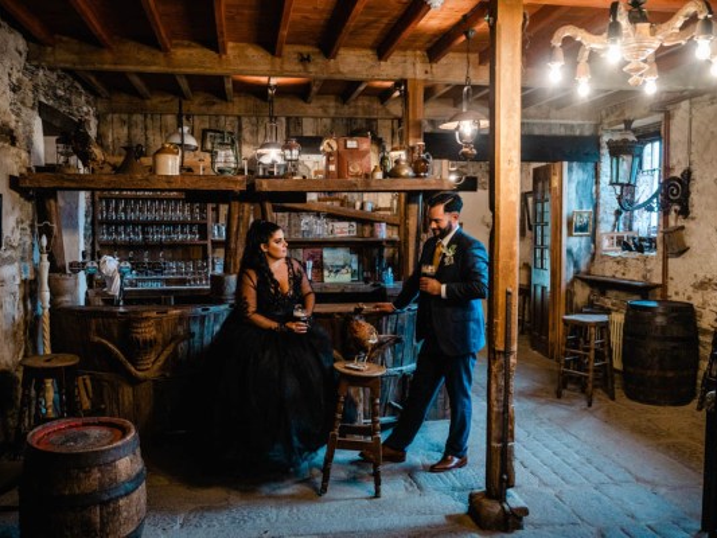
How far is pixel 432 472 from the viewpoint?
405 centimetres

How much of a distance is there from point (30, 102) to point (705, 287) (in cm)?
659

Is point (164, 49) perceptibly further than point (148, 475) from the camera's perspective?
Yes

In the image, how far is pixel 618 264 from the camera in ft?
23.8

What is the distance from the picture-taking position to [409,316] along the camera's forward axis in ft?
15.9

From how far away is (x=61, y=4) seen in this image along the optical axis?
4.67 m

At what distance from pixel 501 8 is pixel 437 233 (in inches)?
59.7

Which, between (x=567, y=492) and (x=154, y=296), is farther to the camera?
(x=154, y=296)

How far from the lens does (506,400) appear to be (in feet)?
11.2

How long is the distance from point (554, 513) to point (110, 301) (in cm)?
512

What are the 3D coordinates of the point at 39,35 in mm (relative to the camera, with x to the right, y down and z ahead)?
(-2688, -1969, 5149)

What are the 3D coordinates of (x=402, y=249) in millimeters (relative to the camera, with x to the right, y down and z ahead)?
(429, -188, 5805)

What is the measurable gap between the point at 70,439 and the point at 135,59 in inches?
159

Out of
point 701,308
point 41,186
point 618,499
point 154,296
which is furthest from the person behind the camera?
point 154,296

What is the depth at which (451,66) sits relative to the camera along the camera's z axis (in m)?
6.00

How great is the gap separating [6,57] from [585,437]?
5579 mm

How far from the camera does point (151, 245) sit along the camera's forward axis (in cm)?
804

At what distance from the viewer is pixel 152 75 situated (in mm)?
6883

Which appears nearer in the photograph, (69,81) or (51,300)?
(51,300)

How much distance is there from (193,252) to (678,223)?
19.3 feet

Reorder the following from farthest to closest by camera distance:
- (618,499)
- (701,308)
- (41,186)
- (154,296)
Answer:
1. (154,296)
2. (701,308)
3. (41,186)
4. (618,499)

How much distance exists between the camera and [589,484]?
12.7 feet

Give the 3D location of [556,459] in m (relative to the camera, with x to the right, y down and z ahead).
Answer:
(1.42, 1.37, 4.30)
